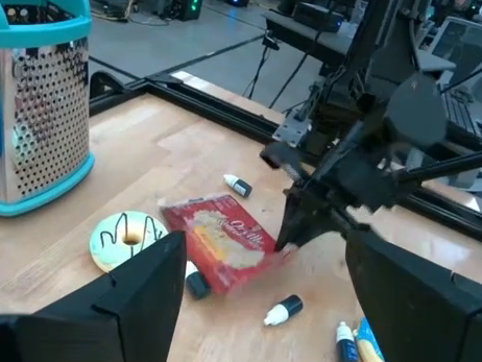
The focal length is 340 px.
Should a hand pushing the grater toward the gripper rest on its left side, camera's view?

Yes

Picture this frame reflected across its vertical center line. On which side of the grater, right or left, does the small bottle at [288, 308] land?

Left

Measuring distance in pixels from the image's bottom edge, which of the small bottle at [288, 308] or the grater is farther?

The grater

